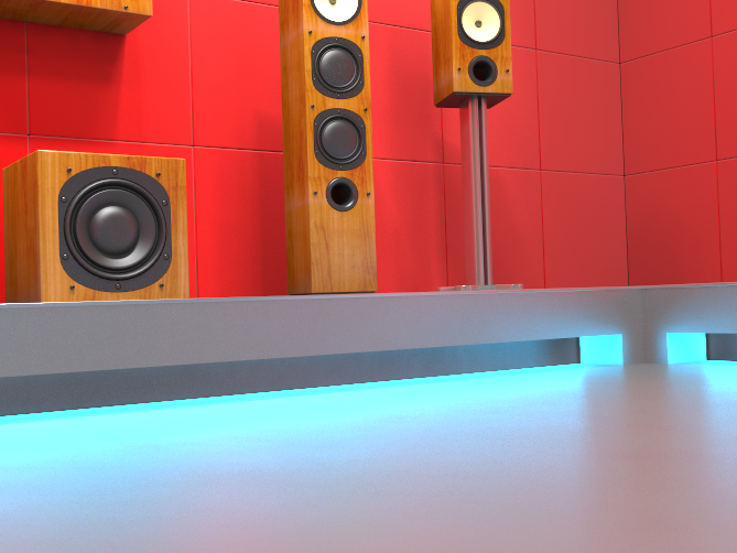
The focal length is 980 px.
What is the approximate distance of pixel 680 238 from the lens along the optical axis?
3.99 meters

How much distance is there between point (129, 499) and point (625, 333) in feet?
7.20

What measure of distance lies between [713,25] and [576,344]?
5.02 ft

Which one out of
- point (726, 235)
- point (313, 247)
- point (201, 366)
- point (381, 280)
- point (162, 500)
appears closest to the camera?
point (162, 500)

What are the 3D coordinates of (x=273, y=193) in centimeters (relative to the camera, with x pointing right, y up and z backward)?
(-32, 28, -333)

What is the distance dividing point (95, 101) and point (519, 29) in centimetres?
178

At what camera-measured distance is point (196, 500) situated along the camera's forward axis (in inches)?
46.4

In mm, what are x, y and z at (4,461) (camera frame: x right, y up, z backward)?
(-568, -289, -1576)

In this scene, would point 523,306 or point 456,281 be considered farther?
point 456,281

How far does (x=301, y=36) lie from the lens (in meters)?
2.85

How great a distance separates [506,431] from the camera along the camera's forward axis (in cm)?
166

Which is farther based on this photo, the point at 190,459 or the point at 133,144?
the point at 133,144

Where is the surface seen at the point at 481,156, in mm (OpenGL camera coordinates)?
(372, 392, -3184)

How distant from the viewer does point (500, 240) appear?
3.86m

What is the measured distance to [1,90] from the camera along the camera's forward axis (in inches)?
114

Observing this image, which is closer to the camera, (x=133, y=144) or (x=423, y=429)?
(x=423, y=429)

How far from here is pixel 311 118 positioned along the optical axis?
283cm

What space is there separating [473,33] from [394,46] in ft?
1.77

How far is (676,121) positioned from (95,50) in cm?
232

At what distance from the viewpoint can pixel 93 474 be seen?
55.5 inches

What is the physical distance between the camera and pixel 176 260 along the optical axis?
2.49 meters

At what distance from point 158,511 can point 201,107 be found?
225 cm

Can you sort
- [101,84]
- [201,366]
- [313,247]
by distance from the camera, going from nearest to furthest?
[201,366] < [313,247] < [101,84]
